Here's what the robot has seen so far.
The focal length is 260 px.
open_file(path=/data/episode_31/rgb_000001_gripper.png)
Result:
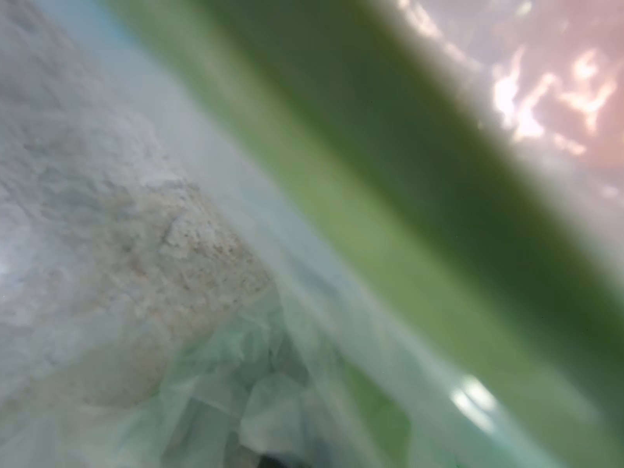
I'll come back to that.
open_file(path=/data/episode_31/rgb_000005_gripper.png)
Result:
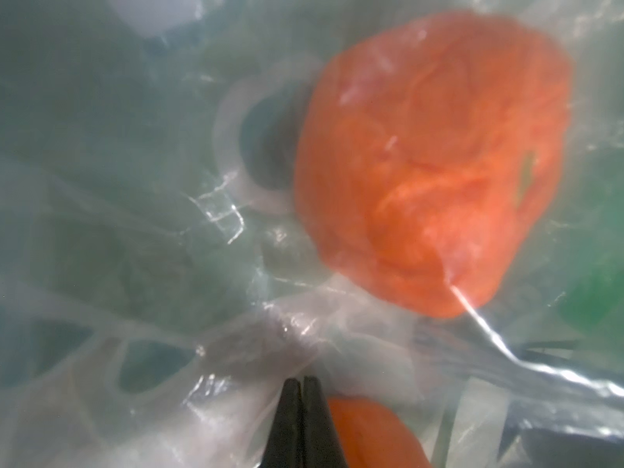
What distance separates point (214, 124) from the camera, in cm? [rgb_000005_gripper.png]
6.0cm.
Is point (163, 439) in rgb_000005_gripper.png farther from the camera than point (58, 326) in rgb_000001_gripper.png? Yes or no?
Yes.
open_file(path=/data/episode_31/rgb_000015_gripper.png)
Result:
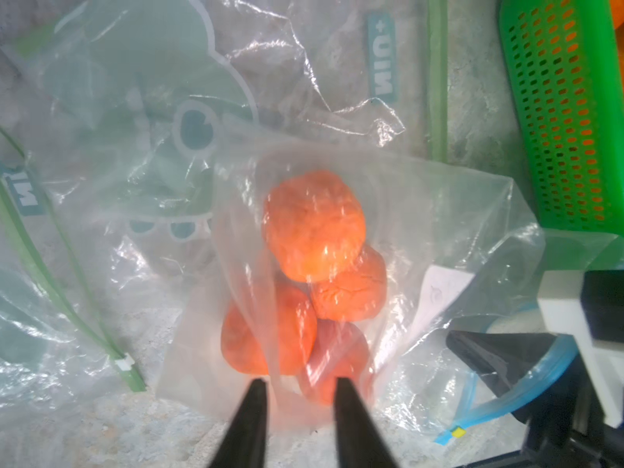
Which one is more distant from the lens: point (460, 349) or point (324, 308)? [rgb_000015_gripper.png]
Point (460, 349).
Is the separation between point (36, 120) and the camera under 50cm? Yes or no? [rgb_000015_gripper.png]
Yes.
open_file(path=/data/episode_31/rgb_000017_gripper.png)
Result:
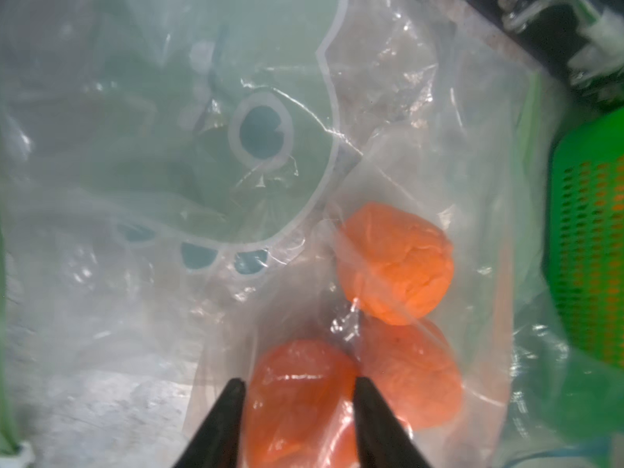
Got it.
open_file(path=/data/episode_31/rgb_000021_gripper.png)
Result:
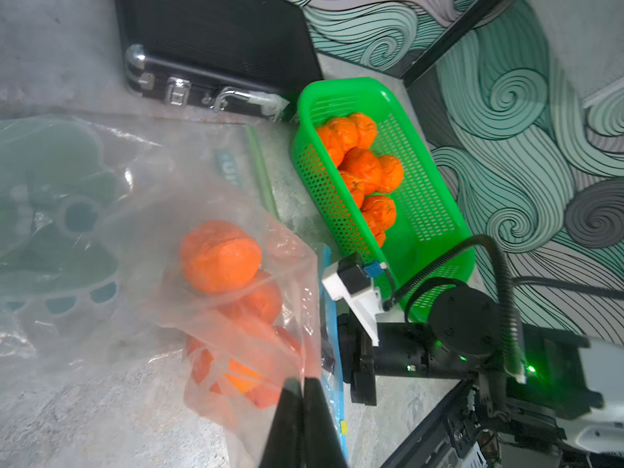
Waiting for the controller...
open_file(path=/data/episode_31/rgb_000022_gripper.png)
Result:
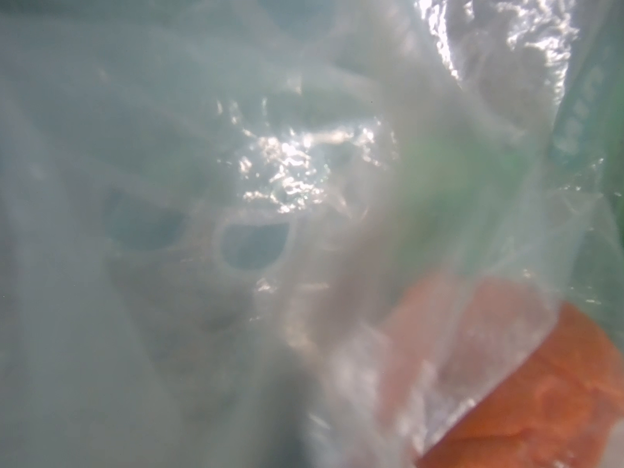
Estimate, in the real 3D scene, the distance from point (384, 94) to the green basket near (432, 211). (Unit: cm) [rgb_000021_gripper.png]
22.5cm.
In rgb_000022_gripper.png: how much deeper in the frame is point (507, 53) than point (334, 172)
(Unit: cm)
4.6cm.
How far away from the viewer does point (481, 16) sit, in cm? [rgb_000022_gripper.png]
10.4cm.
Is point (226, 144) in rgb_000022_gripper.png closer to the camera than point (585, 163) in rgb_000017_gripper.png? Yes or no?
Yes.
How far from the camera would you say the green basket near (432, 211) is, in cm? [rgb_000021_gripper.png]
52.3cm.
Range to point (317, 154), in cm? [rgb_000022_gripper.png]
6.7cm.
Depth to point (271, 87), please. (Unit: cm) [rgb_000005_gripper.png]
6.2cm.
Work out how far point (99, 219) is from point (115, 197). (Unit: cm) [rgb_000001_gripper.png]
0.6cm.
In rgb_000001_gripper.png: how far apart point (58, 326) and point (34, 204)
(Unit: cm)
2.8cm.
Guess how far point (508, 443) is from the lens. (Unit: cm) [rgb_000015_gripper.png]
33.2cm.
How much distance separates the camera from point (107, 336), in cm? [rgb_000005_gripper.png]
6.7cm.
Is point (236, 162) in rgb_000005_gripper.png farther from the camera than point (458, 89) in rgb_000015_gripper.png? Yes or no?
No.
